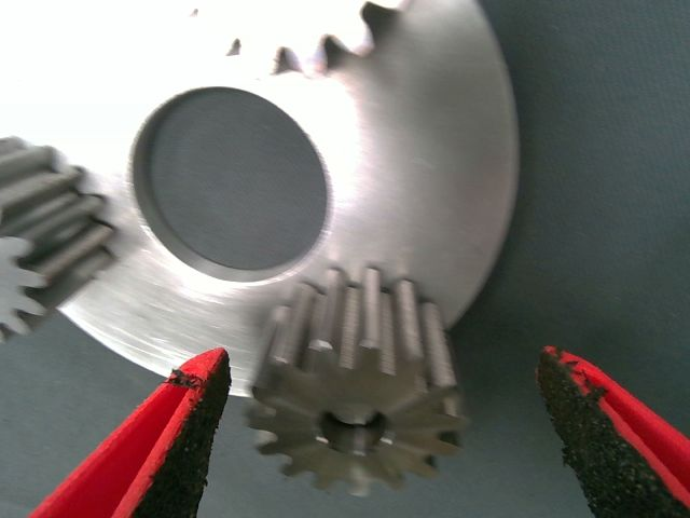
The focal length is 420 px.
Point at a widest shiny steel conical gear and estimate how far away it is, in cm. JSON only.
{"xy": [356, 385], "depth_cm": 8.6}
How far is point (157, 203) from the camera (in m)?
0.112
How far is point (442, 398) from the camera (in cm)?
8.8
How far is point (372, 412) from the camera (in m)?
0.094
